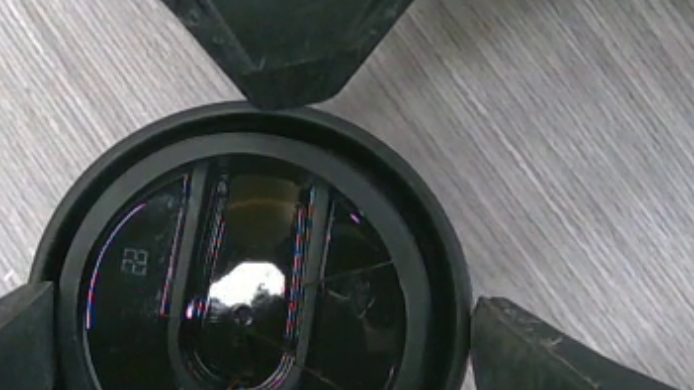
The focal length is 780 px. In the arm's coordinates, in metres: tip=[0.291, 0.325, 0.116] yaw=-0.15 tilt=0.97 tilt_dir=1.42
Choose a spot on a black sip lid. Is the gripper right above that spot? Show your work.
Black sip lid: pixel (258, 268)
Where the gripper would land: (261, 316)
Gap right in the picture ~ 0.000 m
Gap up in the picture ~ 0.009 m
Picture right, in the arm's axes = (cos(yaw), sin(yaw)) = (cos(-0.15), sin(-0.15)) = (0.989, -0.149)
Picture up, in the arm's axes = (-sin(yaw), cos(yaw)) = (0.149, 0.989)
Move = gap right * picture right + gap up * picture up = 0.000 * (0.989, -0.149) + 0.009 * (0.149, 0.989) = (0.001, 0.009) m
Goal = tip + move = (0.291, 0.325) + (0.001, 0.009) = (0.292, 0.334) m
Length of the move = sqrt(0.001**2 + 0.009**2) = 0.009 m
Lined up (within 0.02 m)? 0.009 < 0.02, so yes
